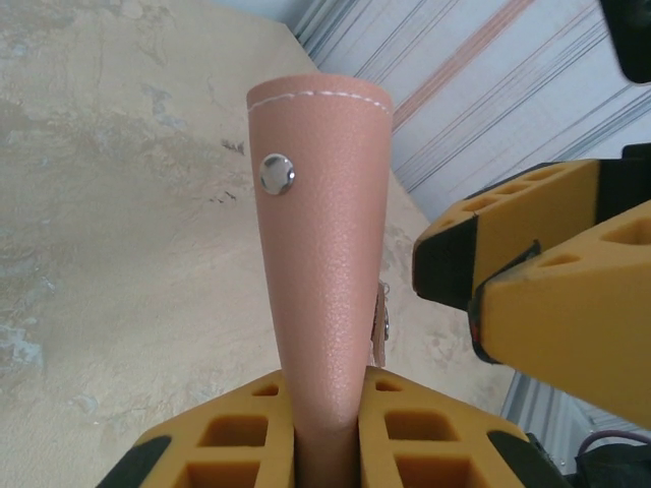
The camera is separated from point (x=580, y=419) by 636 millimetres.
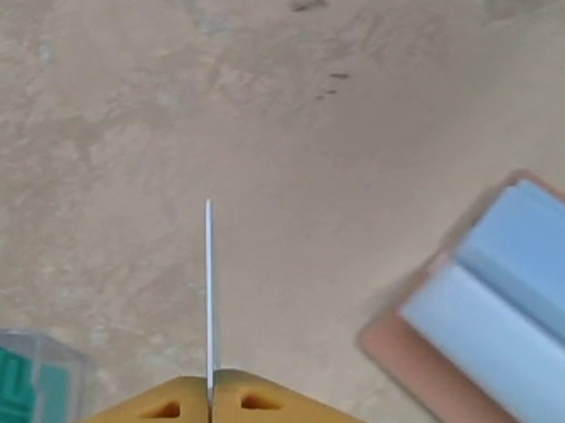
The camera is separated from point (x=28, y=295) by 336 millimetres.
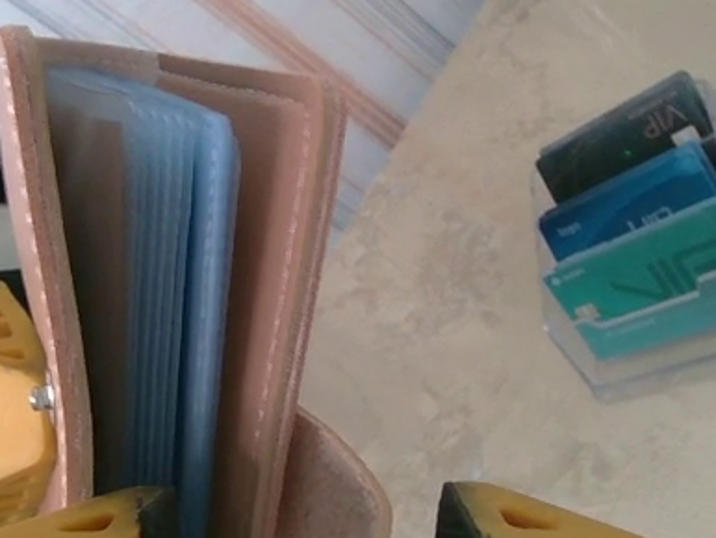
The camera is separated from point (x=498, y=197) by 553 millimetres.
